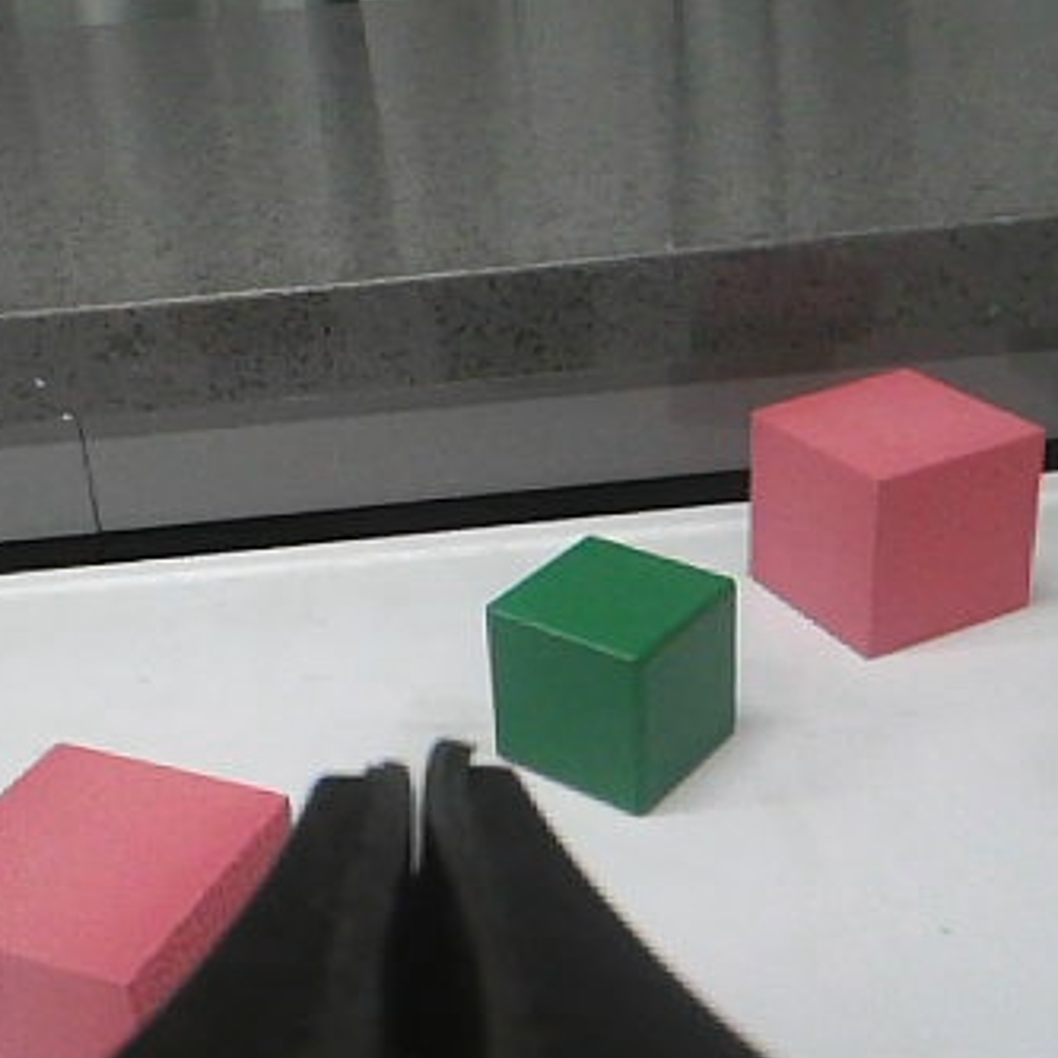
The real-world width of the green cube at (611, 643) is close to 7 centimetres.
